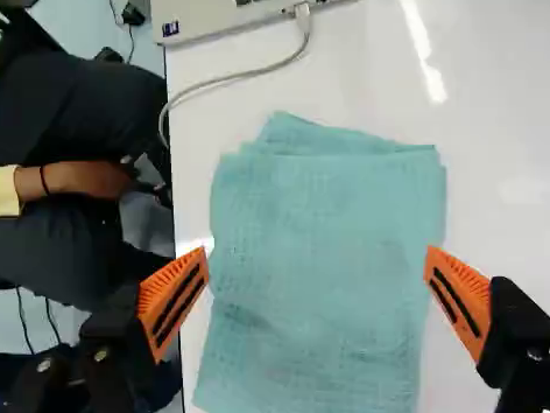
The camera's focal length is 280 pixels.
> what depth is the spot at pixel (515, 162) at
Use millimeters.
206 millimeters.
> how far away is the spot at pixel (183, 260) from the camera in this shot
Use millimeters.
168 millimeters.
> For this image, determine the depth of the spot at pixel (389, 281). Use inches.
8 inches.
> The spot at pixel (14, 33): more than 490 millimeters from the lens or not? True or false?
True.
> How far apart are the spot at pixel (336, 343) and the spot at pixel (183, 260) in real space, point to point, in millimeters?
120 millimeters.
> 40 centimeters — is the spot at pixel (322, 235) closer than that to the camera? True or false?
True.
